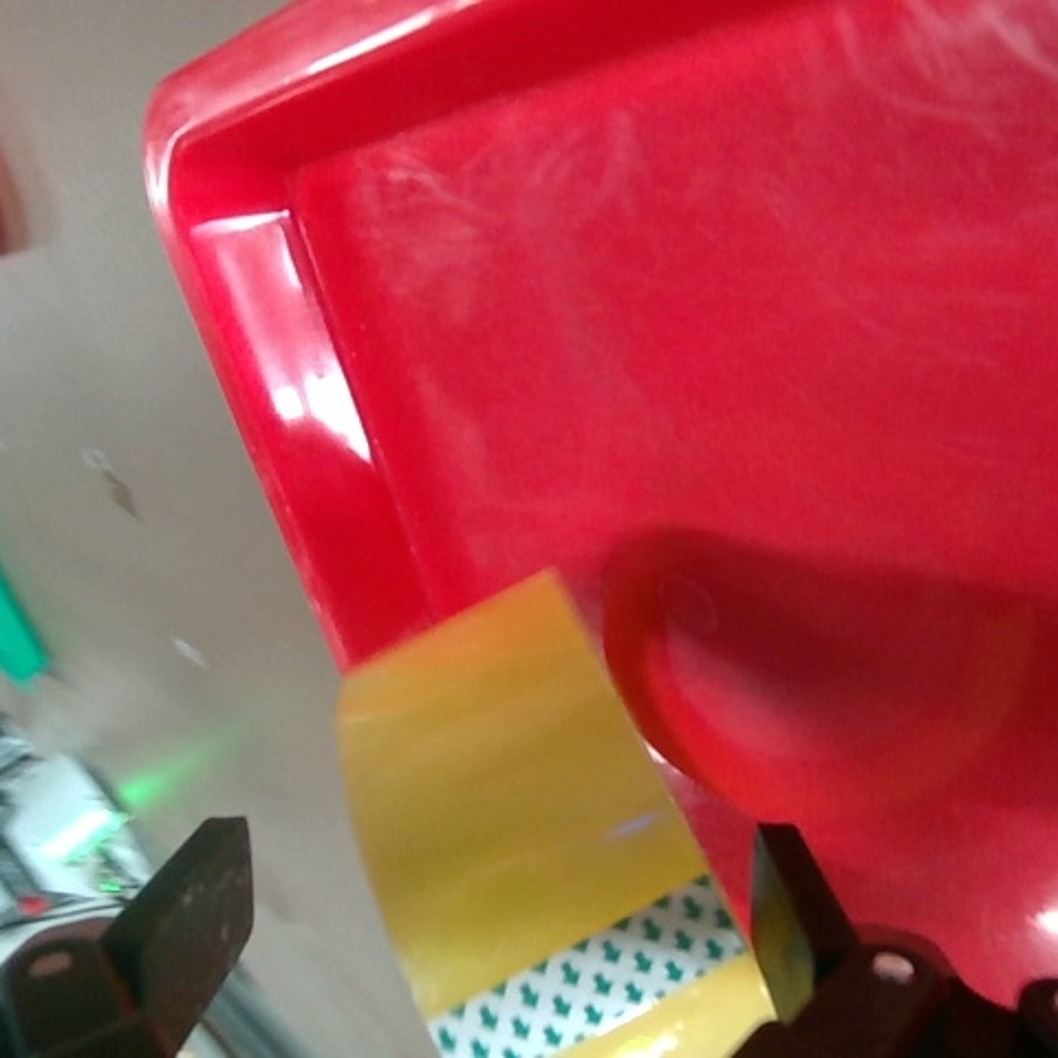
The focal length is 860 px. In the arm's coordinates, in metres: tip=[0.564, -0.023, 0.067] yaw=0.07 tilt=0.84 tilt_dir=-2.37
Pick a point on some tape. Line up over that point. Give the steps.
Tape: pixel (499, 836)
Going straight down, the gripper lands at: (511, 842)
Error right in the picture ≈ 0.003 m
Error up in the picture ≈ 0.009 m
Picture right, in the arm's axes = (cos(yaw), sin(yaw)) = (cos(0.07), sin(0.07)) = (0.998, 0.070)
Picture up, in the arm's axes = (-sin(yaw), cos(yaw)) = (-0.070, 0.998)
Move = error right × picture right + error up × picture up = 0.003 × (0.998, 0.070) + 0.009 × (-0.070, 0.998) = (0.002, 0.009) m
Target = tip + move = (0.564, -0.023) + (0.002, 0.009) = (0.566, -0.014) m
Length of the move = √(0.002² + 0.009²) = 0.009 m
Already lined up (within 0.02 m)? 0.009 < 0.02, so yes
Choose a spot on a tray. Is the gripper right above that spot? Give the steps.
Tray: pixel (849, 331)
Going straight down, the gripper lands at: (511, 842)
Error right in the picture ≈ 0.021 m
Error up in the picture ≈ 0.086 m
Picture right, in the arm's axes = (cos(yaw), sin(yaw)) = (cos(0.07), sin(0.07)) = (0.998, 0.070)
Picture up, in the arm's axes = (-sin(yaw), cos(yaw)) = (-0.070, 0.998)
Move = error right × picture right + error up × picture up = 0.021 × (0.998, 0.070) + 0.086 × (-0.070, 0.998) = (0.015, 0.087) m
Target = tip + move = (0.564, -0.023) + (0.015, 0.087) = (0.579, 0.064) m
Length of the move = √(0.015² + 0.087²) = 0.088 m
Lined up (within 0.02 m)? 0.088 ≥ 0.02, so no
